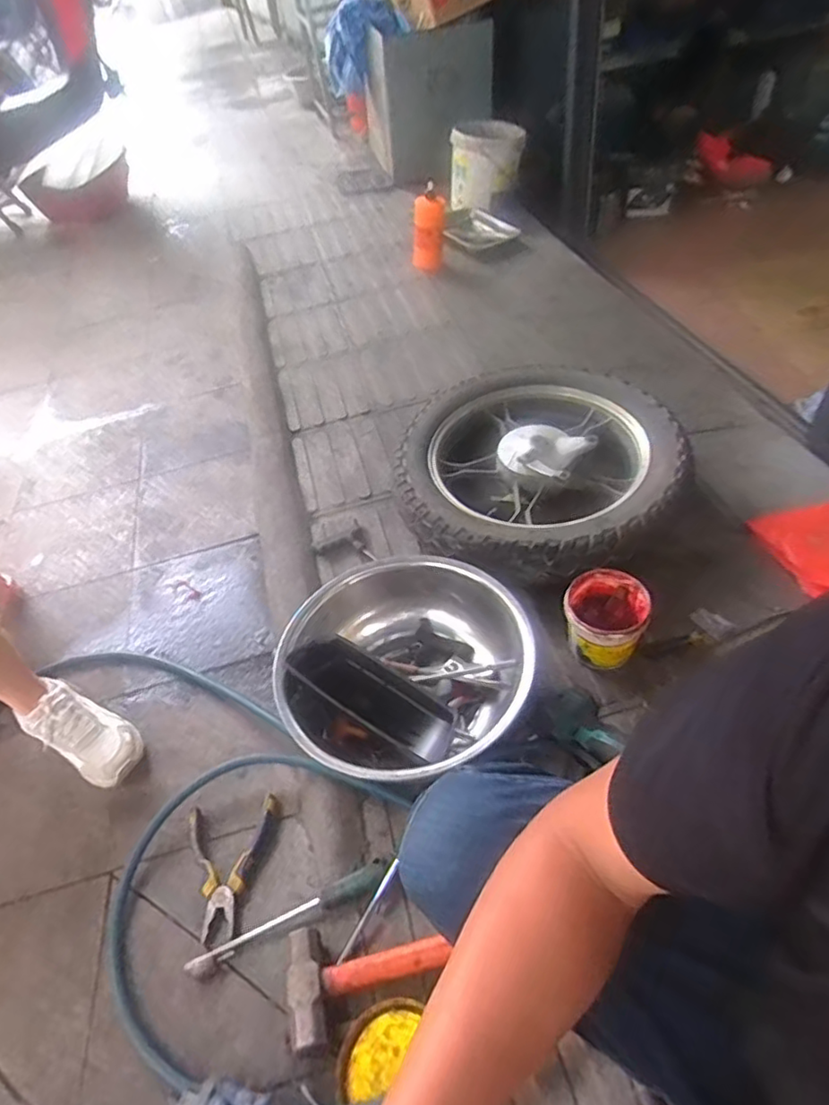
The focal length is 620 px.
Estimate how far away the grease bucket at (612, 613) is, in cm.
99.5
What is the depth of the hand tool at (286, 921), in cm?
78.3
